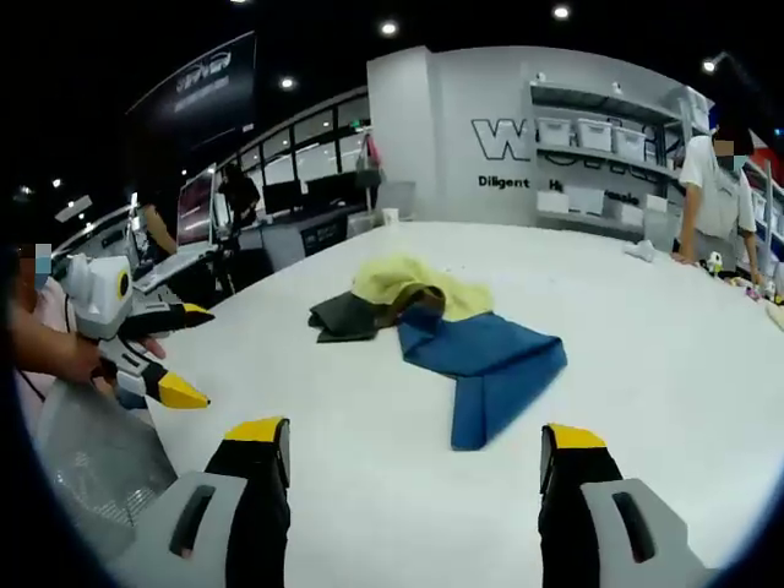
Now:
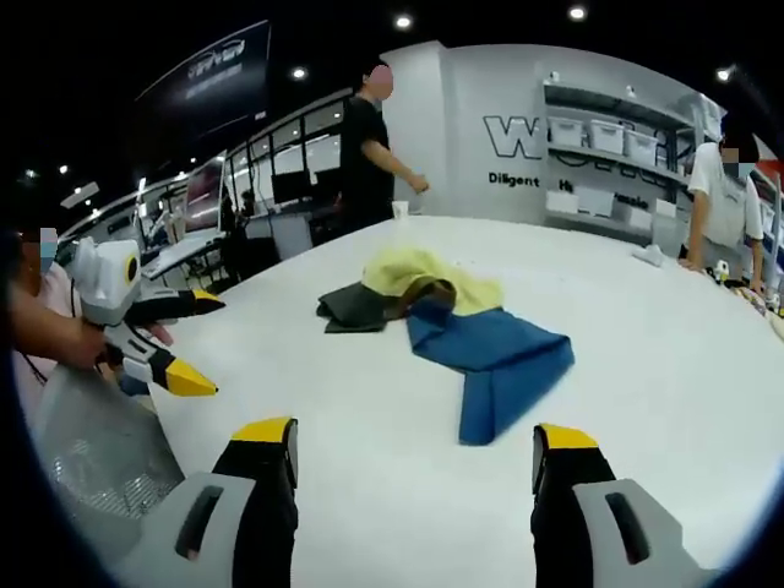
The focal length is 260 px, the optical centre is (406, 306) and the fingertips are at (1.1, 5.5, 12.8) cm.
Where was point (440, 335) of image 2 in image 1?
[430, 342]
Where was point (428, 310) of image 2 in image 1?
[418, 317]
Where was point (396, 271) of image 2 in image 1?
[385, 279]
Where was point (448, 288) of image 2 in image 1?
[438, 294]
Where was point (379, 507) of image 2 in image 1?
[372, 513]
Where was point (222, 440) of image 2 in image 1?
[215, 443]
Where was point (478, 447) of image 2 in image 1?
[470, 452]
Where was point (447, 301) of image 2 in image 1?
[437, 308]
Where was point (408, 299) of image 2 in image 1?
[398, 307]
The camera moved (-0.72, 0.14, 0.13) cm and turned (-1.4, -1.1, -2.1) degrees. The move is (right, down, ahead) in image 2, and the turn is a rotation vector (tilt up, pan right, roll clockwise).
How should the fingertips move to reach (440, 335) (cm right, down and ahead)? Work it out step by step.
In image 1: (430, 342)
Lens distortion: small
Corrected for the turn = (430, 342) rotated by (1.4, 1.1, 2.1) degrees = (434, 337)
Disparity in x = 434 - 440 = -6 px, too small to triangulate
Depth by eye ≈ 33.2 cm
Right of the camera = (x - centre x) · depth / focal length = (440 - 406) · 33.2 / 260 = 4.3 cm
Down from the camera = (y - centre y) · depth / focal length = (335 - 306) · 33.2 / 260 = 3.7 cm
Offset = (right, down, depth) - fingertips = (4.3, 3.7, 33.2) - (1.1, 5.5, 12.8) = (3.2, -1.8, 20.4) cm
Between the fingers? no
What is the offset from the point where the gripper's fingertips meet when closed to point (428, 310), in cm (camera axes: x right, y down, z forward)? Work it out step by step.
In image 1: (418, 317)
Lens distortion: small
Corrected for the turn = (418, 317) rotated by (1.4, 1.1, 2.1) degrees = (423, 311)
Disparity in x = 423 - 428 = -5 px, too small to triangulate
Depth by eye ≈ 35.3 cm
Right of the camera = (x - centre x) · depth / focal length = (428 - 406) · 35.3 / 260 = 3.0 cm
Down from the camera = (y - centre y) · depth / focal length = (310 - 306) · 35.3 / 260 = 0.5 cm
Offset = (right, down, depth) - fingertips = (3.0, 0.5, 35.3) - (1.1, 5.5, 12.8) = (1.9, -5.0, 22.5) cm
Between the fingers? no
